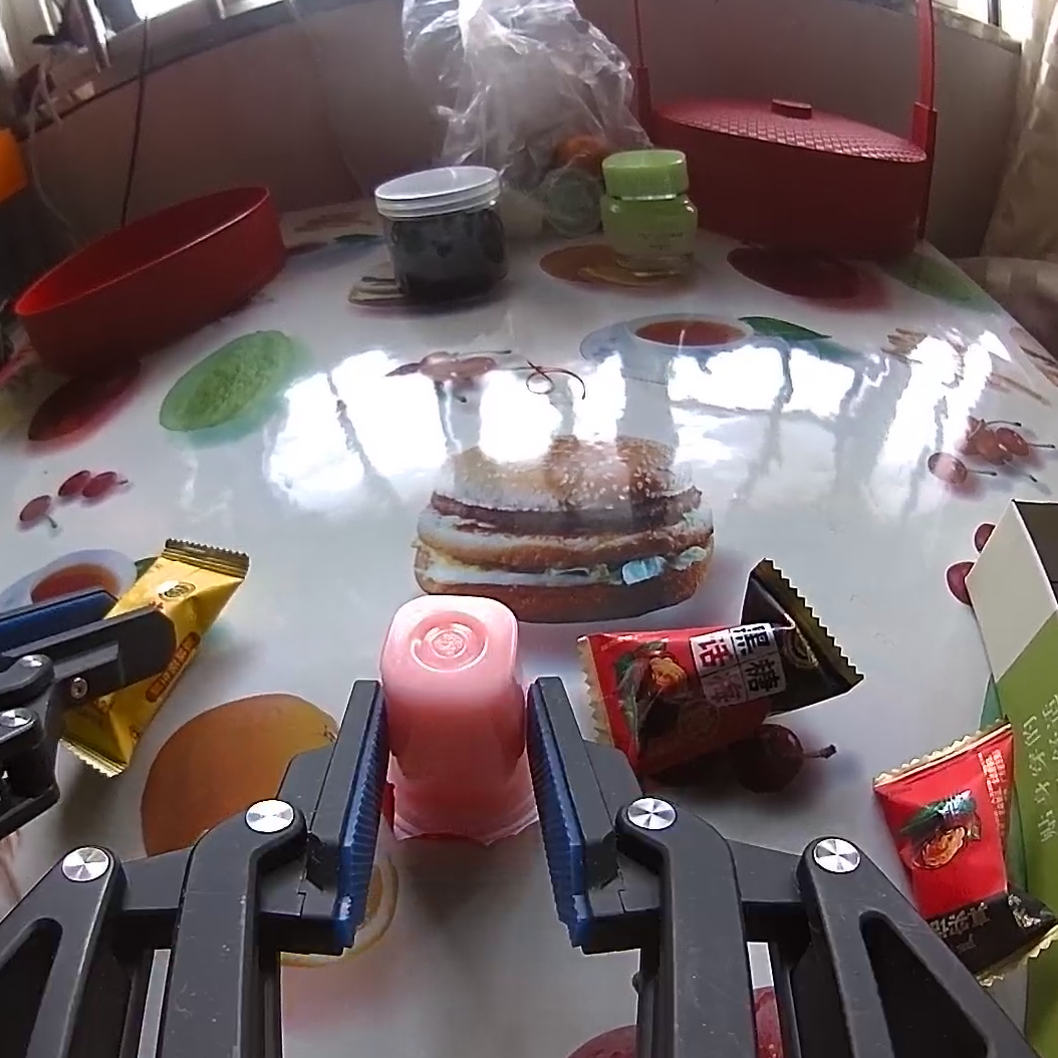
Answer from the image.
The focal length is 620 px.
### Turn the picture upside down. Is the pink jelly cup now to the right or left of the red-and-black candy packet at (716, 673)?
right

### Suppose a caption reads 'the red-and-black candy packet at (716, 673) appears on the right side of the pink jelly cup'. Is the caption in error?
no

